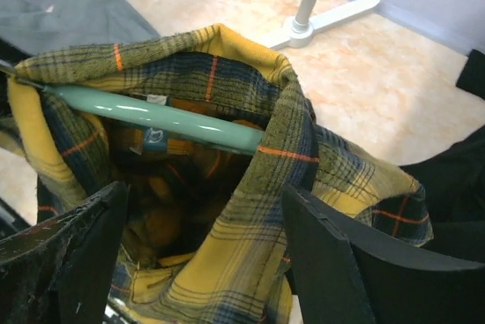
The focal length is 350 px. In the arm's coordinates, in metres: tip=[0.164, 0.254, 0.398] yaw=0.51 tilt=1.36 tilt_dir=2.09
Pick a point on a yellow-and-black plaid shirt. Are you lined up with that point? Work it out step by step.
Yellow-and-black plaid shirt: pixel (279, 172)
Spot straight below the gripper: (218, 286)
Error right in the image ≈ 0.032 m
Error up in the image ≈ 0.006 m
Image right, in the arm's axes = (cos(yaw), sin(yaw)) = (cos(0.51), sin(0.51)) = (0.873, 0.488)
Image up, in the arm's axes = (-sin(yaw), cos(yaw)) = (-0.488, 0.873)
Move = error right · image right + error up · image up = 0.032 · (0.873, 0.488) + 0.006 · (-0.488, 0.873) = (0.025, 0.021) m
New position = tip + move = (0.164, 0.254) + (0.025, 0.021) = (0.189, 0.275) m
Length of the move = √(0.025² + 0.021²) = 0.033 m
Lined up (within 0.02 m)? 0.033 ≥ 0.02, so no
